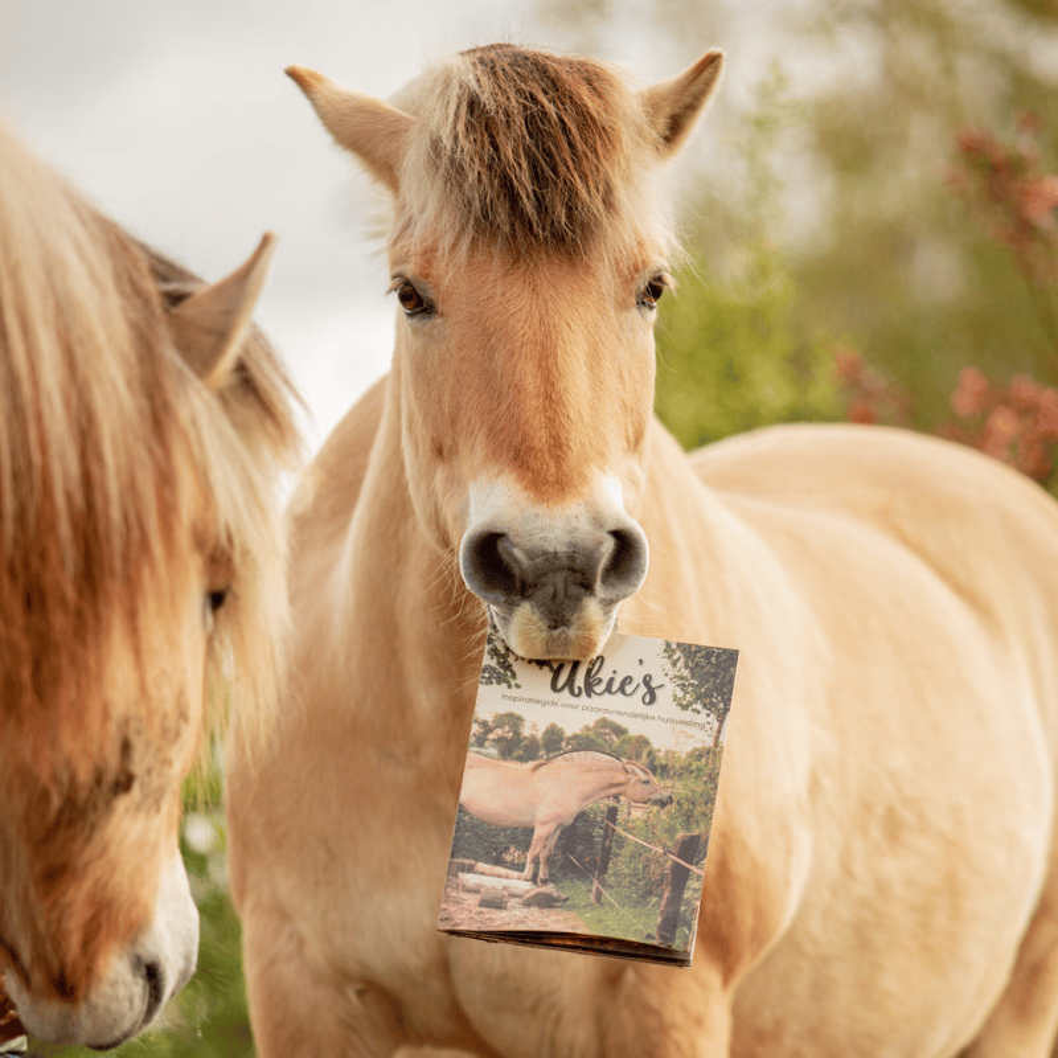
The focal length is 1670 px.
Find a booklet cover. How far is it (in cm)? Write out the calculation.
Position in the image: (591, 799)
Endpoints: (533, 944), (652, 640)
Apparent size = √((652 - 533)² + (944 - 640)²) = 326 px
Real size ≈ 20.0 cm
Depth = focal length · real size / apparent size = 1670 · 20.0 / 326 = 102.5 cm
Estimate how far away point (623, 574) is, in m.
0.98
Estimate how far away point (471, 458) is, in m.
1.03
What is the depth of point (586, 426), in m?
1.01
